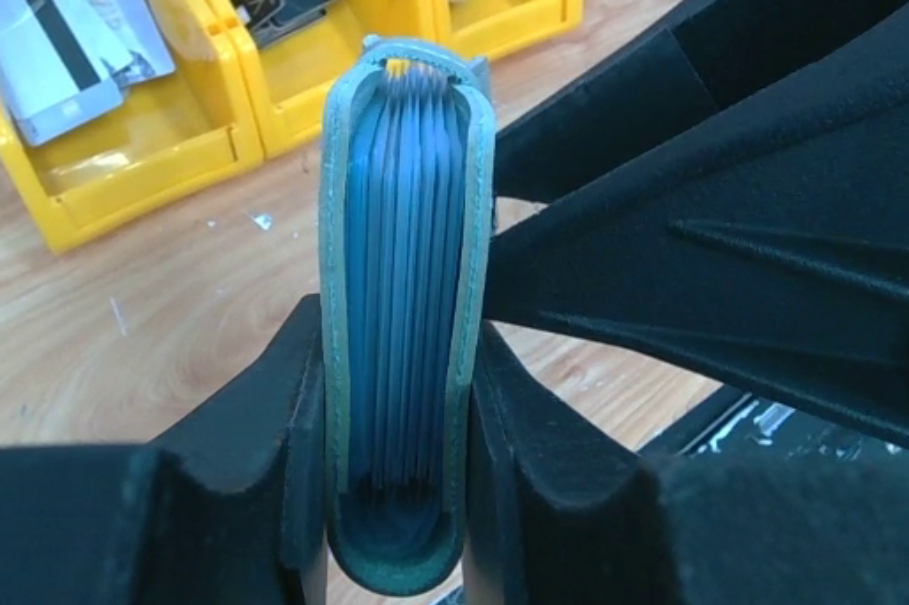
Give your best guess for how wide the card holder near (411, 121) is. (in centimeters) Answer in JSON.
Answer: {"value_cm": 2.0}
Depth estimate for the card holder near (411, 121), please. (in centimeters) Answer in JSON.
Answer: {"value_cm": 9.9}
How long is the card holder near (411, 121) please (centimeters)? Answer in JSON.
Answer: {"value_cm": 7.7}
